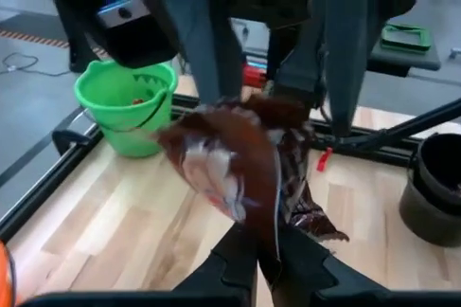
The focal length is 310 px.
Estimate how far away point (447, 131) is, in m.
0.64
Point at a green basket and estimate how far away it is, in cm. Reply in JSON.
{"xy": [112, 84], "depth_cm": 57.1}
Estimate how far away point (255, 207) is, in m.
0.08
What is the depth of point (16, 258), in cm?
43.0
